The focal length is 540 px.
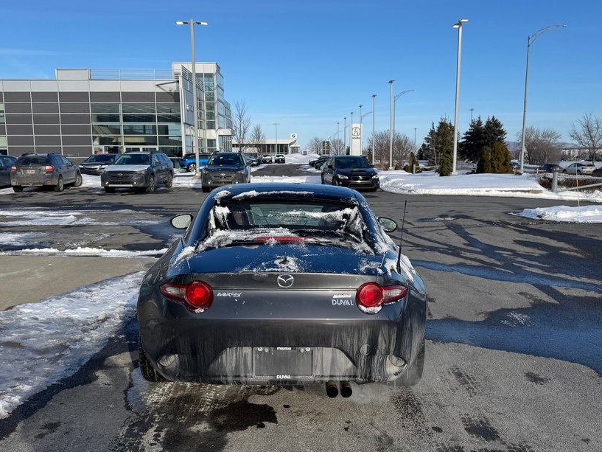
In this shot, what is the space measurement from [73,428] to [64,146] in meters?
58.6

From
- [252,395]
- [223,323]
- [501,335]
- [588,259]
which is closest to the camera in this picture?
[223,323]

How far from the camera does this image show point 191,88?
6183cm

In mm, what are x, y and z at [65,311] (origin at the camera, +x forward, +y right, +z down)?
(5851, -2535, 923)

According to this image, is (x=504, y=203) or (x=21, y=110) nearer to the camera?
(x=504, y=203)

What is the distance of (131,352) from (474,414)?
2871 millimetres

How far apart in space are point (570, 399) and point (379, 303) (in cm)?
182

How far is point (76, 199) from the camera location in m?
21.2

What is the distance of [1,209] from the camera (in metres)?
17.2

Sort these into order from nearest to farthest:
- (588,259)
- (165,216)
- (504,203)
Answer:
(588,259) < (165,216) < (504,203)

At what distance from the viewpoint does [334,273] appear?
3.29m

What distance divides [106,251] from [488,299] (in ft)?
21.7

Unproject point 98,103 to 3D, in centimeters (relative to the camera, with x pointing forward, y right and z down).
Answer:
(5583, -2078, -1254)

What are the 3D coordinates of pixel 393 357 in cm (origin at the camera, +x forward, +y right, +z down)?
(334, 57, 82)

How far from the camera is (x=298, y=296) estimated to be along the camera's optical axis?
10.7 ft

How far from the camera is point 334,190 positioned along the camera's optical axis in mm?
4902

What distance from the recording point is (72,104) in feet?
183

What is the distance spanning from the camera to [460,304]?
6.49 m

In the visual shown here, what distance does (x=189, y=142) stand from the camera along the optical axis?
204 feet

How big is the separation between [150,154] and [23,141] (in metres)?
37.8

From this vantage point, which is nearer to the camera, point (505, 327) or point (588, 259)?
point (505, 327)

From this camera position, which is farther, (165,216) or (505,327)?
(165,216)

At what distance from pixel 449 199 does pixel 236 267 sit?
65.6 ft
